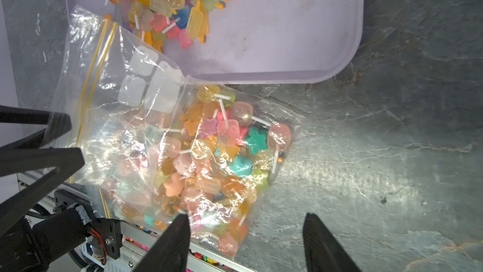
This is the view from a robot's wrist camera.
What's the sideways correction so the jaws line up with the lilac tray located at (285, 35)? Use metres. right by 0.035
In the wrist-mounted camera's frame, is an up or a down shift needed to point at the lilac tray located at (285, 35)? up
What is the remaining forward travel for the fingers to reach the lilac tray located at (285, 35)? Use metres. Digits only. 0.126
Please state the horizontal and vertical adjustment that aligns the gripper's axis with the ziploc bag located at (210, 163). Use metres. left by 0.034 / down by 0.050
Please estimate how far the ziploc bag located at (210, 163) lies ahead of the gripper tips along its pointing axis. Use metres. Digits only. 0.102
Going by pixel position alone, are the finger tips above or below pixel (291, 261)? above
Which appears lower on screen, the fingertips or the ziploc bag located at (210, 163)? the fingertips
